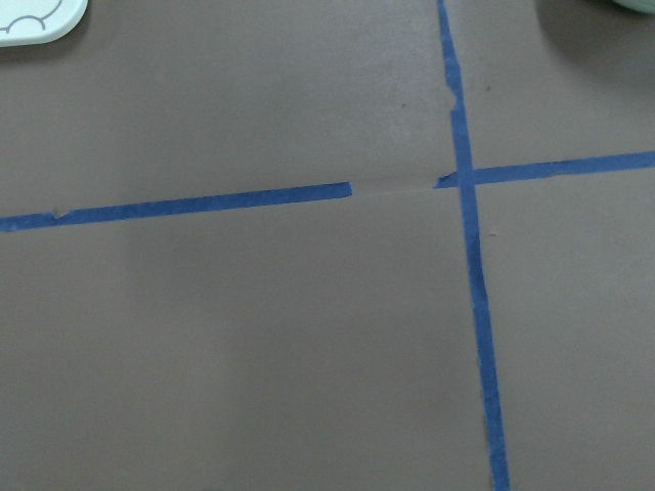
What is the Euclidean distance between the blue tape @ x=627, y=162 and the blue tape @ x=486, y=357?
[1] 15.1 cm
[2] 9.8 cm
1
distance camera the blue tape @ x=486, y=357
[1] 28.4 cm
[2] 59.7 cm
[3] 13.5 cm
1
